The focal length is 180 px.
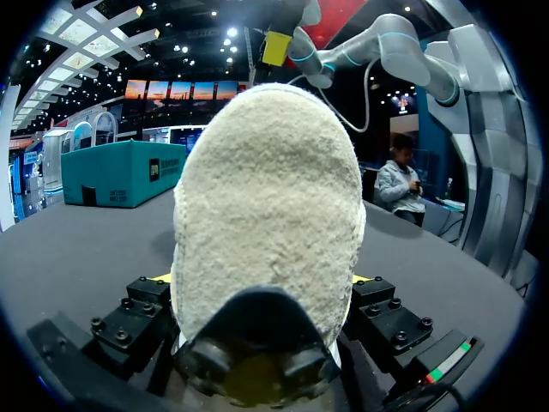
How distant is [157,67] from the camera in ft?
11.637

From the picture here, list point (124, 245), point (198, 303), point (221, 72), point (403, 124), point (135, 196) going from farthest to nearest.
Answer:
1. point (221, 72)
2. point (403, 124)
3. point (135, 196)
4. point (124, 245)
5. point (198, 303)

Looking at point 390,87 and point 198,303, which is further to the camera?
point 390,87

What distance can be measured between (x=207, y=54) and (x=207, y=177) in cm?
596.9

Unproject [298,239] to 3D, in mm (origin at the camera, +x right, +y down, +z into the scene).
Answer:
(9, 10, 51)

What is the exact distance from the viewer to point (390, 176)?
1.398m

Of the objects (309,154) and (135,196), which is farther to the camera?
(135,196)

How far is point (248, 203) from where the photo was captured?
0.051 m

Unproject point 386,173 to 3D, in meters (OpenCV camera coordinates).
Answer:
(1.127, -0.291, 1.442)

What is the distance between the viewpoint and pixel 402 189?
125.1 centimetres

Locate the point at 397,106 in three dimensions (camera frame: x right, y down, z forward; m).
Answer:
(3.160, -2.376, 3.089)

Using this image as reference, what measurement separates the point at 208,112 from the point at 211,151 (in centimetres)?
573.0

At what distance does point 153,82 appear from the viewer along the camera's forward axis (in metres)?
3.846

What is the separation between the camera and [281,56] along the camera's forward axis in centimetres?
14.4

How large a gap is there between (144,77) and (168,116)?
5.757 feet

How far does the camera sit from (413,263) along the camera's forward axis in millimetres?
166

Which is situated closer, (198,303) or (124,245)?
(198,303)

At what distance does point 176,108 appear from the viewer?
4411 millimetres

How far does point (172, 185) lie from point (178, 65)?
5.787 metres

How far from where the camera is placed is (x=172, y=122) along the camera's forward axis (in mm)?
4520

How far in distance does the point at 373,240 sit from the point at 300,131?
250 millimetres

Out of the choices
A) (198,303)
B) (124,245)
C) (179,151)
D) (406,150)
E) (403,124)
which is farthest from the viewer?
(403,124)
